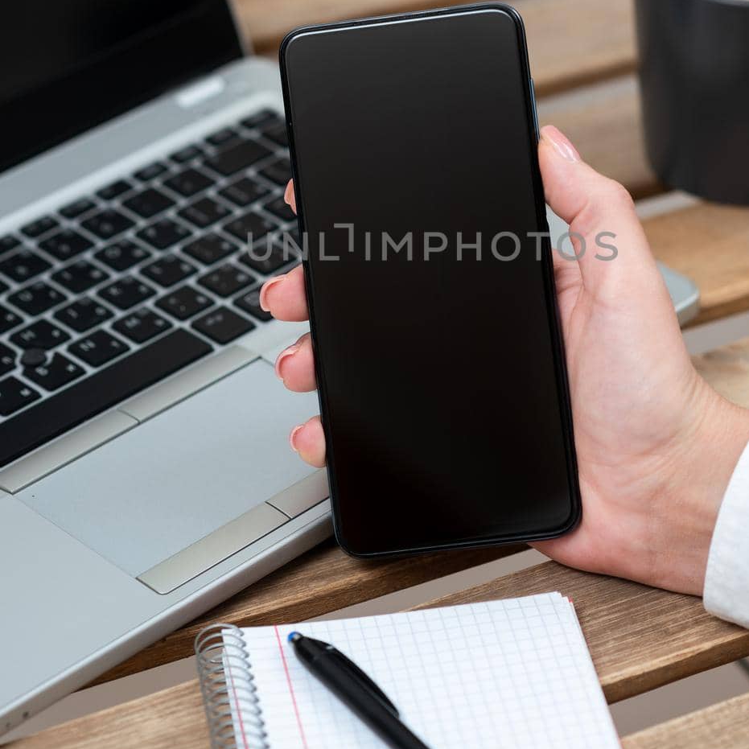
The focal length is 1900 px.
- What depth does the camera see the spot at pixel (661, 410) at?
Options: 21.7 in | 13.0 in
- 21.7 in
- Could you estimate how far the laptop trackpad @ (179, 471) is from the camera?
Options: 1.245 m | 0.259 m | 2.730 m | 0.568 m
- 0.568 m
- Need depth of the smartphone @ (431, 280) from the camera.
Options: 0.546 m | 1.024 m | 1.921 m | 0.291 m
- 0.546 m
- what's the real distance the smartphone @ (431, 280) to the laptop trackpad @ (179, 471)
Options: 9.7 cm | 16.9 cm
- 9.7 cm
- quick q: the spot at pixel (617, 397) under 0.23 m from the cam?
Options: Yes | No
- No
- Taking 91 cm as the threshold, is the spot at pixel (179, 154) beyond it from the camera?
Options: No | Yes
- No
